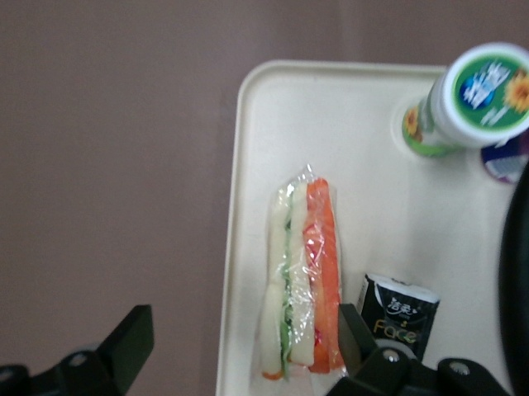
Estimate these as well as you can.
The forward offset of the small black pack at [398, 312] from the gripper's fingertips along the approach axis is 7.2 cm.
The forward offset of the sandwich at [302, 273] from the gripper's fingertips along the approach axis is 5.1 cm.
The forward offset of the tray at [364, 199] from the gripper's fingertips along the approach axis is 11.4 cm.
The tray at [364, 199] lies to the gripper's right.
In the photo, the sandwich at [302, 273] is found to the right of the gripper.
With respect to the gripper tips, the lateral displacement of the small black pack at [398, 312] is 10.5 cm to the right.
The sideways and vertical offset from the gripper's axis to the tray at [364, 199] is 8.8 cm to the right and 3.8 cm up.
